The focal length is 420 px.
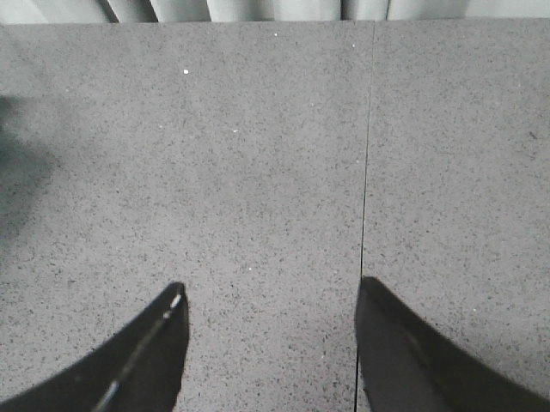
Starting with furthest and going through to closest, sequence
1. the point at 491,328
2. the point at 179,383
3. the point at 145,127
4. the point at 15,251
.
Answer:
the point at 145,127
the point at 15,251
the point at 491,328
the point at 179,383

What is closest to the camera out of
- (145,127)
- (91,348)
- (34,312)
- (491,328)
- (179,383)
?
(179,383)

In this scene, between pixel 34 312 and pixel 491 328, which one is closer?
pixel 491 328

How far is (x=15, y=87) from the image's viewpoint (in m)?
0.59

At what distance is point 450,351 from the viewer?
7.9 cm

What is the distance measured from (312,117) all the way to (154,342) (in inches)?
17.21

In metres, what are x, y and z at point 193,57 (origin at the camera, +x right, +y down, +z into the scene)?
(-0.107, -0.190, 0.580)

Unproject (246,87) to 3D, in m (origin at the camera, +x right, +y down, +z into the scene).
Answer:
(-0.033, -0.137, 0.537)

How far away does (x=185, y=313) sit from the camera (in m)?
0.11

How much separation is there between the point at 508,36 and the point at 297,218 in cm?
35.8

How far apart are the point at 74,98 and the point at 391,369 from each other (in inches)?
22.87

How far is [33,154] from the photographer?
52.2 centimetres

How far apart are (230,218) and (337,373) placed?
18.0 cm

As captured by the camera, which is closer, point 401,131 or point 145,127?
point 401,131

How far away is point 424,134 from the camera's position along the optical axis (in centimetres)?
46.5

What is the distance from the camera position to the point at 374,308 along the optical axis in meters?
0.10

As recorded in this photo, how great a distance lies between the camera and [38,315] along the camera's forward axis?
409 mm

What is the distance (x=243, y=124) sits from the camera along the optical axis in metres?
0.51

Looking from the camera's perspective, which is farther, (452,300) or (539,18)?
(539,18)

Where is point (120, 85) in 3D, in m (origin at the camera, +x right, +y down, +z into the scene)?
(-0.202, -0.148, 0.568)

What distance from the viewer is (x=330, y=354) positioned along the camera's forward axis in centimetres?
35.7

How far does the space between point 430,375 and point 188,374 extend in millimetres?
331

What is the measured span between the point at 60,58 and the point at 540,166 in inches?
24.59
